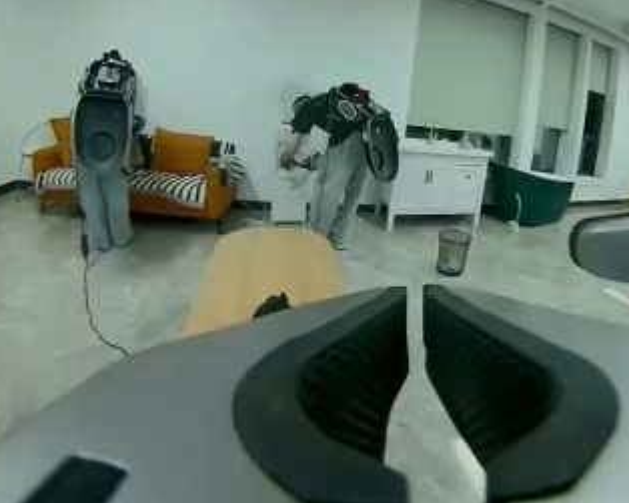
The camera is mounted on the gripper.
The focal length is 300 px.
- I need to know which of the point at (355, 283) and the point at (181, 327) is farther from the camera.
= point at (355, 283)
- Checking: how far is the point at (231, 73) from my camera right now (m)? Roughly is fine. Just the number.
= 2.3
- Depth of the point at (381, 243) from the viewer (m)? Roughly is fine. Just the number.
= 2.3
- Am I right that the point at (621, 315) is closer to the camera than the point at (595, 85), or not? (Y/N)
= Y
- The point at (277, 63) — depth (m)? Roughly is fine. Just the number.
= 2.3
- Between the point at (277, 63) and the point at (181, 327), what's the distance (m)? Roughly is fine. Just the number.
= 2.1
